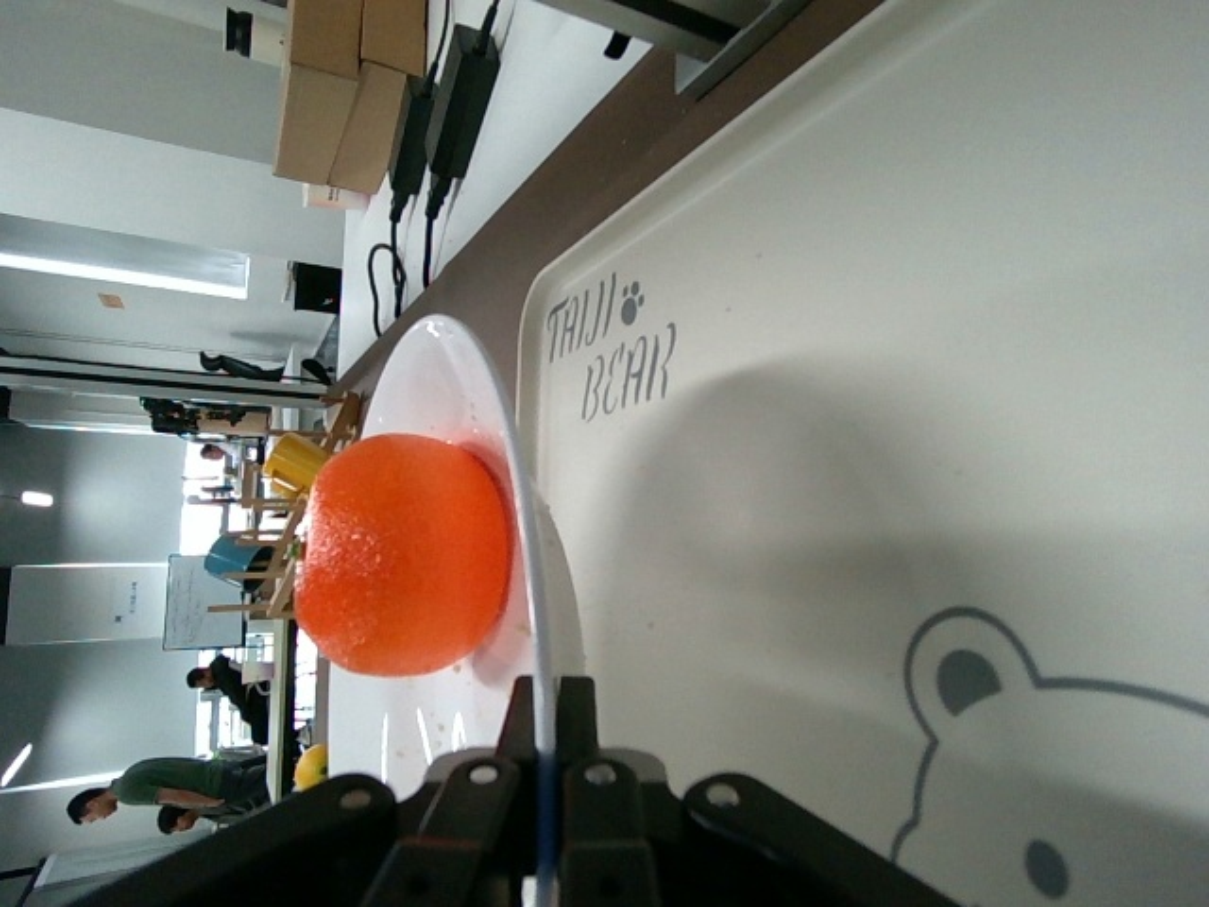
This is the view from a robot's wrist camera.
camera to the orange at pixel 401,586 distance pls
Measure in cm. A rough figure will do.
19cm.
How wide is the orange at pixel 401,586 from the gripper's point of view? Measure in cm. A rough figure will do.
6cm.
